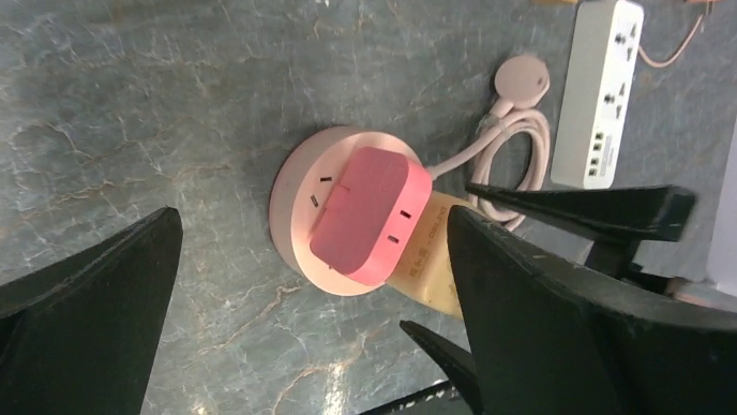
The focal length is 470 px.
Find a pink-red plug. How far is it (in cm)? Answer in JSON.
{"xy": [381, 189], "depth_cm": 22.0}
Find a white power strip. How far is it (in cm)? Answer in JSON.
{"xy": [608, 18], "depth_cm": 37.3}
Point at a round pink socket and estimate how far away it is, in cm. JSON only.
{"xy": [318, 158], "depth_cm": 24.6}
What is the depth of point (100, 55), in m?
0.216
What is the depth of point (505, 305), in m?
0.103
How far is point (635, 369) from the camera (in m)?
0.061
